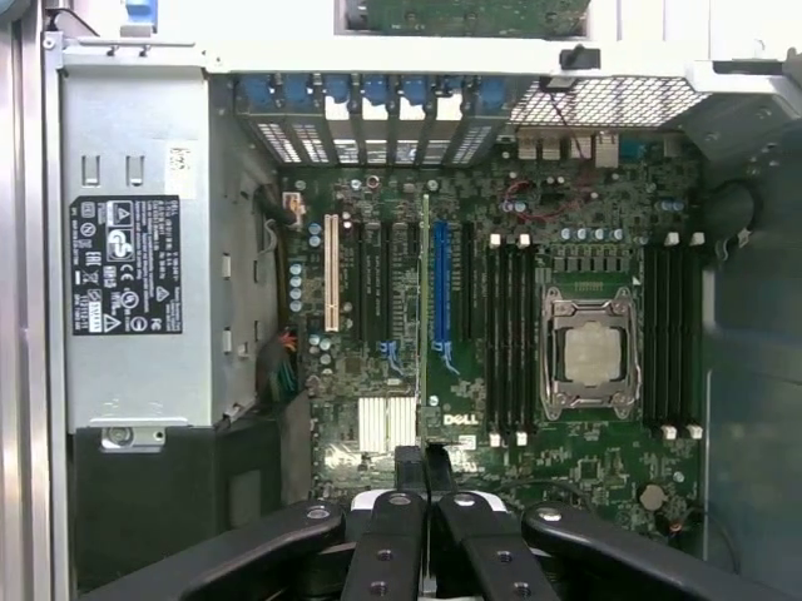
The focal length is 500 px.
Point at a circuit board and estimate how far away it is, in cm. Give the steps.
Location: (427, 269)
Edges: (299, 354), (643, 334)
Size in the image = √((643 - 299)² + (354 - 334)²) = 345 px
Actual size ≈ 26.5 cm
Depth = focal length × actual size / size in the image = 500 × 26.5 / 345 = 38.4 cm
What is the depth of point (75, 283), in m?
0.224
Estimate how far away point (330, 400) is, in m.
0.376
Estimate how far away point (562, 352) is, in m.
0.378
